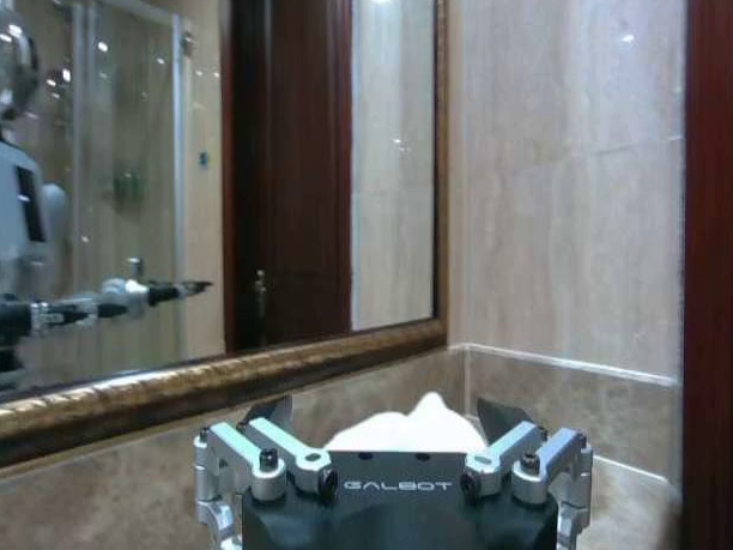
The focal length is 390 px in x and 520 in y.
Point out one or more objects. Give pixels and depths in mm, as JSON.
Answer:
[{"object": "towel", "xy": [415, 431], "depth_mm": 504}]

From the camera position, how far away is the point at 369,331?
64.4cm

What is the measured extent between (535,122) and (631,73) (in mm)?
163

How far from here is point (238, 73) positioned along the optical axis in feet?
5.222

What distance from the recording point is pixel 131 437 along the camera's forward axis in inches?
15.91

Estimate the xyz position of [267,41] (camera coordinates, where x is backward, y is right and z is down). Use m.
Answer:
(-1.591, -0.402, -0.712)

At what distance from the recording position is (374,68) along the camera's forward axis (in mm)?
1085

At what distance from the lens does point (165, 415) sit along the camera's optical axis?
425 mm

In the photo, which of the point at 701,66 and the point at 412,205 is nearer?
the point at 701,66

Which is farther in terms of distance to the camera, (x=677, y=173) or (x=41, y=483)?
(x=677, y=173)

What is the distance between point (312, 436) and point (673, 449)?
0.561 meters

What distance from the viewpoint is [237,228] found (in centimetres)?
158.5

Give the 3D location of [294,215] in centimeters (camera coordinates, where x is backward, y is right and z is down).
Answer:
(-146.0, -27.1, -16.8)

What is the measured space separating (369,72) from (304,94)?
0.405 meters

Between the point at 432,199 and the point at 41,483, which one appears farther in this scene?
the point at 432,199

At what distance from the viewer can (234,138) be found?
158.1cm

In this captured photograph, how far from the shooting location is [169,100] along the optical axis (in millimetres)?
1935

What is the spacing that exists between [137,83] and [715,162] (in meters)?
2.274
